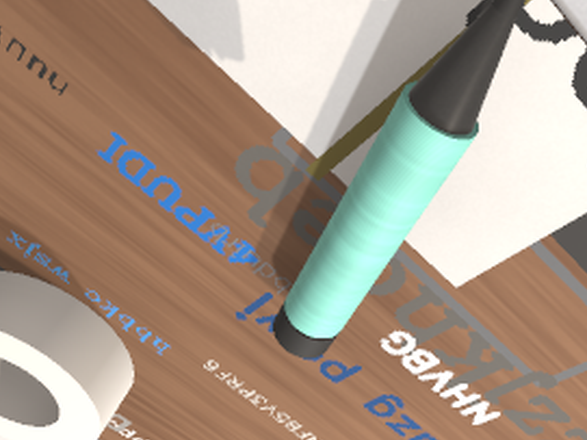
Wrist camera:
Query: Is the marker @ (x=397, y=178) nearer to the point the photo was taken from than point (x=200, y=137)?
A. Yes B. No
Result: A.
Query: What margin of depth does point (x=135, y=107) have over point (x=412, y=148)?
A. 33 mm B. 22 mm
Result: A.
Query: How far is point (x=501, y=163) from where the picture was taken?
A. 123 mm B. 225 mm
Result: A.
